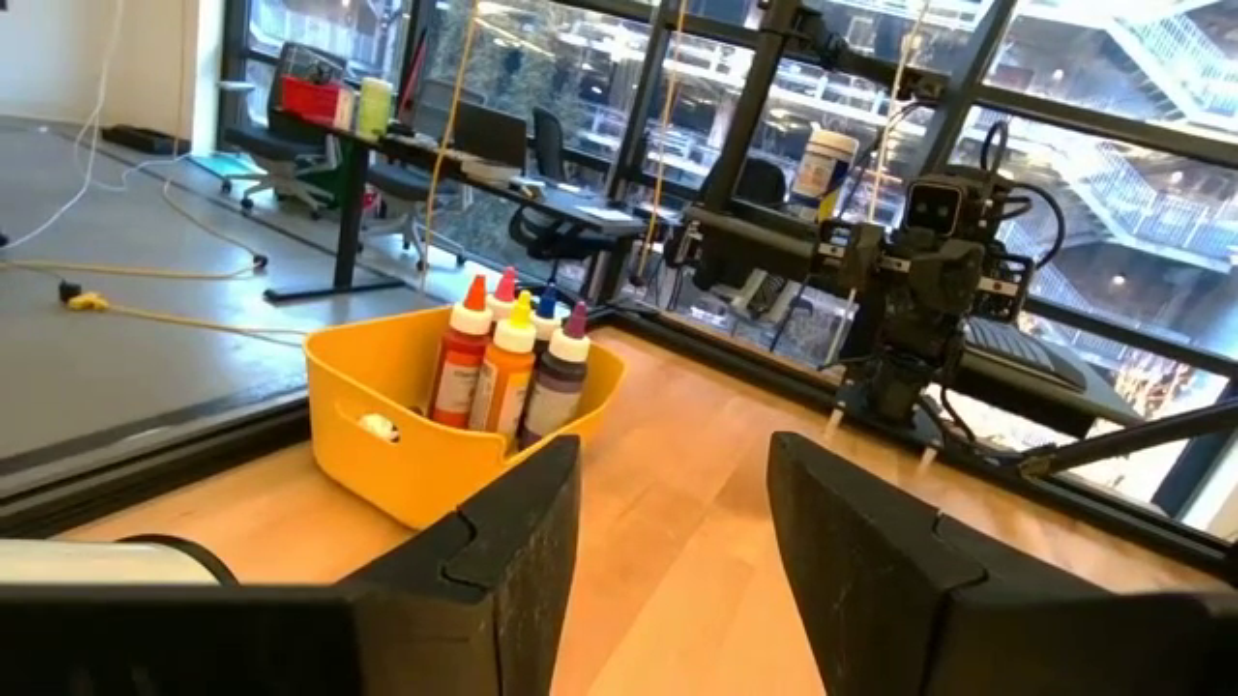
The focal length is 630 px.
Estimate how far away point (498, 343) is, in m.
0.428
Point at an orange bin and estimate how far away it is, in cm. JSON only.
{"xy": [372, 358], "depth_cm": 42.2}
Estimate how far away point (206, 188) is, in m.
3.975
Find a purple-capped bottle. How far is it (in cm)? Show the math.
Location: (552, 406)
Edge pixels: (536, 370), (583, 383)
Span in the image = √((583 - 536)² + (383 - 370)²) = 49 px
Physical span ≈ 3.4 cm
Distance = focal length × physical span / span in the image = 630 × 3.4 / 49 = 43.7 cm
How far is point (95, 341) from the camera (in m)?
2.022
